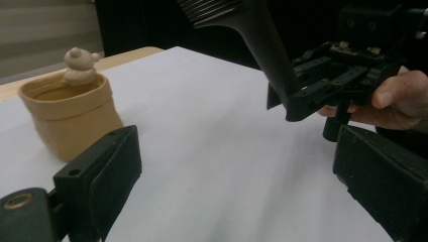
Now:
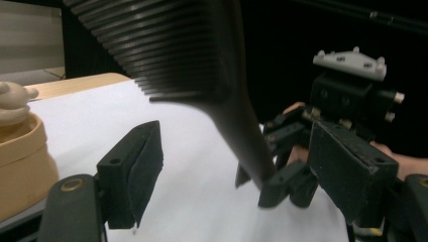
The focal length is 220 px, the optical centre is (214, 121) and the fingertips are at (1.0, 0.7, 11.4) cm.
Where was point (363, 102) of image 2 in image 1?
[391, 24]
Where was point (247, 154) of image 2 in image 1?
[272, 68]
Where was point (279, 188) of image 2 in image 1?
[302, 101]
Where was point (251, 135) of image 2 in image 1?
[272, 46]
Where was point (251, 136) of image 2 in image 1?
[272, 47]
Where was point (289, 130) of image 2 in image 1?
[316, 62]
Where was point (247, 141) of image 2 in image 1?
[269, 51]
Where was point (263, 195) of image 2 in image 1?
[289, 109]
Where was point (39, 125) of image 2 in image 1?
[106, 82]
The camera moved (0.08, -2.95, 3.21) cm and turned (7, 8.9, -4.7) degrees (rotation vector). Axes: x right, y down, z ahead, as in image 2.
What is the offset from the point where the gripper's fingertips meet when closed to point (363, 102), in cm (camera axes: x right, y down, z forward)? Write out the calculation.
Match in image 1: (391, 24)
Lens distortion: small
Without the rotation = (391, 24) rotated by (-7, -8.9, 4.7) degrees = (340, 74)
Parallax in y = 74 - 102 = -28 px
Pixels from centre = 74 - 121 = -47 px
Depth = (focal length * move down - pixels from centre * move ahead) / parallax = (220 * (-2.95) - (-47) * 3.21) / (-28) = (-649 - (-150.87)) / (-28) = -498.13 / (-28) = 17.8 cm
Right of the camera = (x - centre x) * depth / focal length = (363 - 214) * 17.8 / 220 = 12.1 cm
Down from the camera = (y - centre y) * depth / focal length = (102 - 121) * 17.8 / 220 = -1.5 cm
Offset = (right, down, depth) - fingertips = (12.1, -1.5, 17.8) - (1.0, 0.7, 11.4) = (11.1, -2.2, 6.4) cm
Between the fingers? no
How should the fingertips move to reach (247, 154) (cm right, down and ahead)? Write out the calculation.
Match in image 1: (272, 68)
Lens distortion: small
Without the rotation = (272, 68) rotated by (-7, -8.9, 4.7) degrees = (239, 100)
Parallax in y = 100 - 154 = -54 px
Pixels from centre = 100 - 121 = -21 px
Depth = (focal length * move down - pixels from centre * move ahead) / parallax = (220 * (-2.95) - (-21) * 3.21) / (-54) = (-649 - (-67.41)) / (-54) = -581.59 / (-54) = 10.8 cm
Right of the camera = (x - centre x) * depth / focal length = (247 - 214) * 10.8 / 220 = 1.6 cm
Down from the camera = (y - centre y) * depth / focal length = (154 - 121) * 10.8 / 220 = 1.6 cm
Offset = (right, down, depth) - fingertips = (1.6, 1.6, 10.8) - (1.0, 0.7, 11.4) = (0.6, 0.9, -0.6) cm
Between the fingers? yes
